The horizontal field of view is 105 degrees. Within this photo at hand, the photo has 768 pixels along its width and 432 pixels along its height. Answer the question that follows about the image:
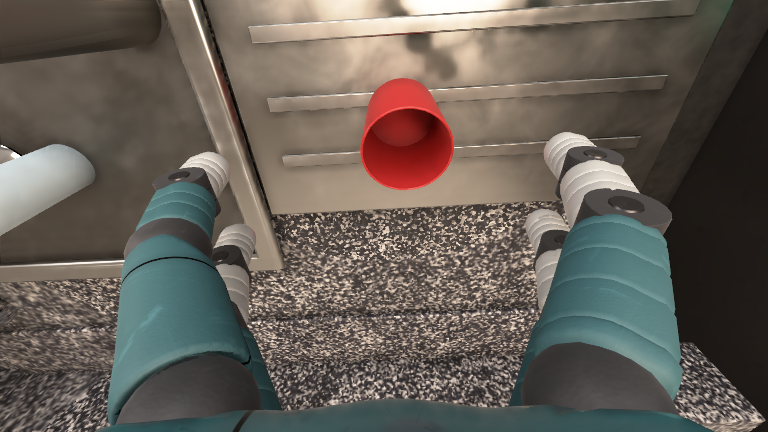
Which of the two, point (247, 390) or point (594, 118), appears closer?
point (247, 390)

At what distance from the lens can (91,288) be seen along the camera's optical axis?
529 mm

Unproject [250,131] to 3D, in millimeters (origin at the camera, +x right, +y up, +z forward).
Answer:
(-160, 101, 357)

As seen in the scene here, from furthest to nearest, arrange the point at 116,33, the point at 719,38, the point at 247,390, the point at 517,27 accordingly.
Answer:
the point at 719,38 → the point at 517,27 → the point at 116,33 → the point at 247,390

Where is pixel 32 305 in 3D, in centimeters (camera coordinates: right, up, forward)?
(-65.2, -16.6, 55.2)

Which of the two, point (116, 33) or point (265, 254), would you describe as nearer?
point (116, 33)

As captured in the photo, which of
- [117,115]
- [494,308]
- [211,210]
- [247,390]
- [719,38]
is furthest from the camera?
[719,38]

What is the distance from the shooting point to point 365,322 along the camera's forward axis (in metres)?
0.565

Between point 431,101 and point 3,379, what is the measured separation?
41.38 inches

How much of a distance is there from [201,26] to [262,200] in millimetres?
200

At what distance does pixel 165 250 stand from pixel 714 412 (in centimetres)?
84.7

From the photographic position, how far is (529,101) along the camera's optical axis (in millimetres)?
340

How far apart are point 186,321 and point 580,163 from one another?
0.112 meters

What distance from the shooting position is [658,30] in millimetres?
303

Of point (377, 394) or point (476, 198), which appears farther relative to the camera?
point (377, 394)

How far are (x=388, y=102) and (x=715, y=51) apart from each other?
5.278 ft

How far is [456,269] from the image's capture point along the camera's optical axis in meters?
0.511

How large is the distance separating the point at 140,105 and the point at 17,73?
4.84 inches

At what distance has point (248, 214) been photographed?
1.348 ft

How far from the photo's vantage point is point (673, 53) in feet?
1.032

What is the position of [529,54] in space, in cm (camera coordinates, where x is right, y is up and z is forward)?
(15.4, 17.0, 31.4)

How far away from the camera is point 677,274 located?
1.477 metres

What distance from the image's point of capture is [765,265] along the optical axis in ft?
3.695
